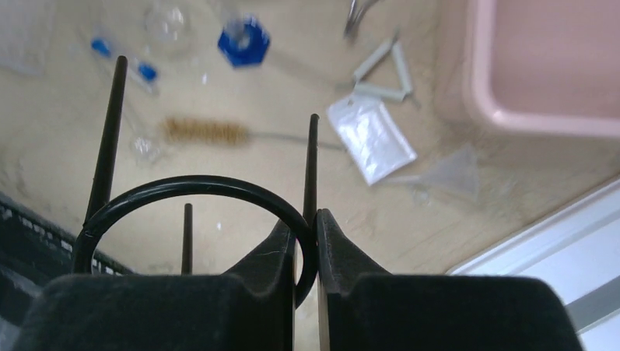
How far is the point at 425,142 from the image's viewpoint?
1.238 feet

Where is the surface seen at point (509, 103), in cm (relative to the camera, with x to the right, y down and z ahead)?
(22.2, -8.0, 37.2)

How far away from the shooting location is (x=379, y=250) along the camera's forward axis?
15.06 inches

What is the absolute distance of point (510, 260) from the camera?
1.196 feet

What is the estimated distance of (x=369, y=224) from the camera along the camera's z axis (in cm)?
38.2

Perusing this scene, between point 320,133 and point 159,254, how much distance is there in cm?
23.0

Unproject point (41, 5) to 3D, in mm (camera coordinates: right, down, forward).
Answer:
(-296, -188, 371)

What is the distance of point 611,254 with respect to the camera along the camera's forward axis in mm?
365

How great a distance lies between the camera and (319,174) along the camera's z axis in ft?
1.244

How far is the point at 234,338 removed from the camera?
0.031 metres

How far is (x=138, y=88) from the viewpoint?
375 mm

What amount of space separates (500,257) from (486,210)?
0.175 feet

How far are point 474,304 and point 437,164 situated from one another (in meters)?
0.369

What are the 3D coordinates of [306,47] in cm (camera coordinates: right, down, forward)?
(-0.3, -14.1, 37.3)

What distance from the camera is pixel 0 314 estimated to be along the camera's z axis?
378mm

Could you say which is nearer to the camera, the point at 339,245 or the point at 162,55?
the point at 339,245

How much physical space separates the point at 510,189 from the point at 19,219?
0.559m

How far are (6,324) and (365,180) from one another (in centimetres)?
43.8

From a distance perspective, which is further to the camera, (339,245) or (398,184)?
(398,184)

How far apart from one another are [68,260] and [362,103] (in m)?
0.378
